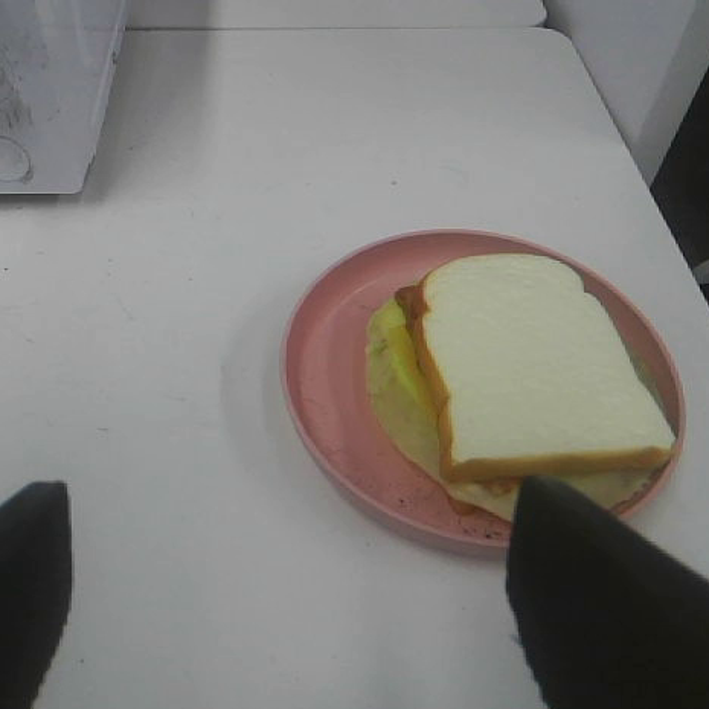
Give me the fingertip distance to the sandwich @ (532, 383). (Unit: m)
0.282 m.

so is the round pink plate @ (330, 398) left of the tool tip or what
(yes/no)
no

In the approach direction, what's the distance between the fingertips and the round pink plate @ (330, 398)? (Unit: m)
I'd say 0.283 m.

